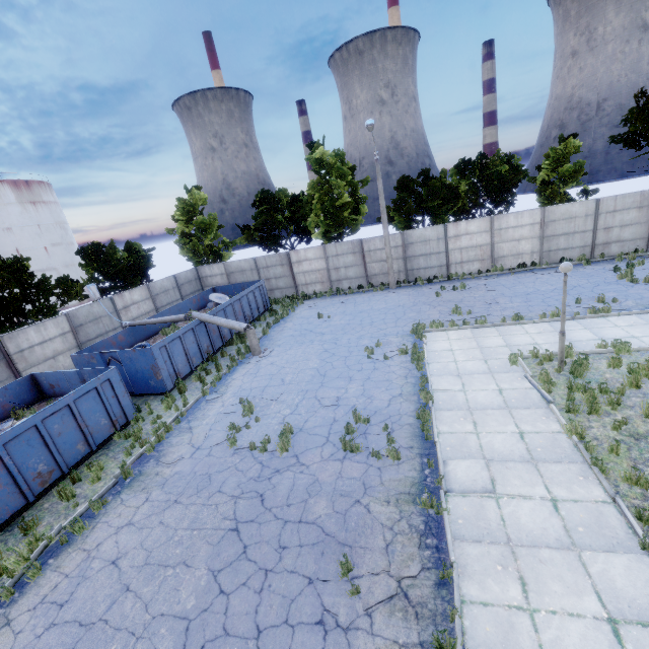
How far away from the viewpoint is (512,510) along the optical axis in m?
6.34

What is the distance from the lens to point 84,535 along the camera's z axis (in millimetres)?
7754

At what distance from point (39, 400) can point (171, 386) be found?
5.00 m

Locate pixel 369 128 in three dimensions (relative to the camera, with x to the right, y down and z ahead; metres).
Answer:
(2.54, -11.04, 18.27)

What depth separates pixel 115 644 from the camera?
5.48 metres

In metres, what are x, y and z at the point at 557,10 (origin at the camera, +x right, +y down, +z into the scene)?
(55.72, -75.14, 77.69)

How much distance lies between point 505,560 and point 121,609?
6.97m

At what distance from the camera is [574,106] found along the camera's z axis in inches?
3046

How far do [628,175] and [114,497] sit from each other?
10326 centimetres

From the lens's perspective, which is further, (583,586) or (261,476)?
(261,476)

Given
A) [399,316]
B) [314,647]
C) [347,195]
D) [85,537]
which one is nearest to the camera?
[314,647]

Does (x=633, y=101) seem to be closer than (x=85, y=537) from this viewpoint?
No

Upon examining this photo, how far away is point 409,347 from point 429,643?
10106 mm

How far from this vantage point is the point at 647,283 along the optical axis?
1547 cm

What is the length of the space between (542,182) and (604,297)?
1468cm

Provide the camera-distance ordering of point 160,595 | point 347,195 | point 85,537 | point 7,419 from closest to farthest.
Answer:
point 160,595 < point 85,537 < point 7,419 < point 347,195

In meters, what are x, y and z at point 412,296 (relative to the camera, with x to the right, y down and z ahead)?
(5.60, -1.78, 20.72)

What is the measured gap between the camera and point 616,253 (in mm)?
20562

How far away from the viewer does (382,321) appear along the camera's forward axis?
17438mm

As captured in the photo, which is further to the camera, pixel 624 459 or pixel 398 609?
pixel 624 459

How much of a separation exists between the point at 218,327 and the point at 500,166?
22859 mm

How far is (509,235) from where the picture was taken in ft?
70.7

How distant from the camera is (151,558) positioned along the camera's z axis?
22.5ft
